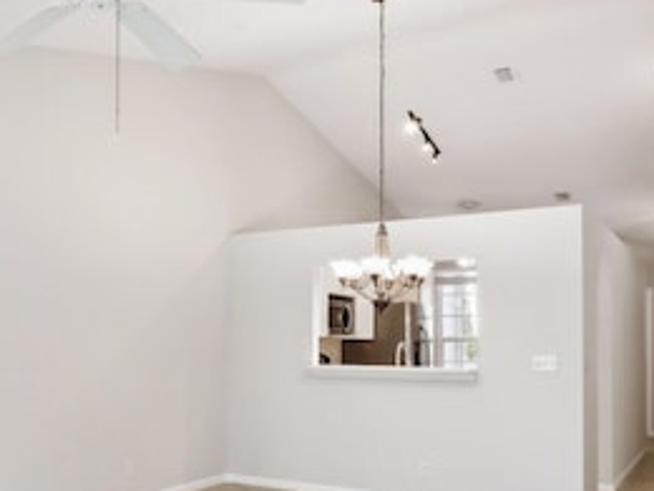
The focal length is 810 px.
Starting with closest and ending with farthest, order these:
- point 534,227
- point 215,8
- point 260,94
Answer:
1. point 215,8
2. point 534,227
3. point 260,94

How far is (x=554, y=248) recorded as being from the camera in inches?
251

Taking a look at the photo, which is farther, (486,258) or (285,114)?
(285,114)

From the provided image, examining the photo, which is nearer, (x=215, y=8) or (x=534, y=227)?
(x=215, y=8)

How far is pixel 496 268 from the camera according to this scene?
6.56 meters

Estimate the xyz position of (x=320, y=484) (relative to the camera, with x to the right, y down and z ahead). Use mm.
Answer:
(-57, 2022, 6830)

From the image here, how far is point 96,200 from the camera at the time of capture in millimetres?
5879

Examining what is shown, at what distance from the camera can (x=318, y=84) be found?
25.8ft

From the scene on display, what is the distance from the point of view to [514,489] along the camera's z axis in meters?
6.27

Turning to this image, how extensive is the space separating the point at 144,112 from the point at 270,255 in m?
1.70

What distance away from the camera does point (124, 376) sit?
599 cm

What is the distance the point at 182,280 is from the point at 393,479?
235cm

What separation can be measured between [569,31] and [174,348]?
3738 mm

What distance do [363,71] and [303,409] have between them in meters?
2.99

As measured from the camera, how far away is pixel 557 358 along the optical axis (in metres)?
6.28

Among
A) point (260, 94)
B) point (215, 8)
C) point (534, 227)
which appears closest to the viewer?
point (215, 8)

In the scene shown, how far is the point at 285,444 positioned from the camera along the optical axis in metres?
6.99

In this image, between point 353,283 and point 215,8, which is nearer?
point 215,8

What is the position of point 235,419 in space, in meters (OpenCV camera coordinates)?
(-0.82, 1.56, 7.17)

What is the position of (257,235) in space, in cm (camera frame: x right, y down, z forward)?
(-63, -8, 729)

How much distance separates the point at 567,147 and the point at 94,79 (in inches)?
189

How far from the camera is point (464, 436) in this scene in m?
6.45

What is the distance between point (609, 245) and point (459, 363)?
2124 millimetres
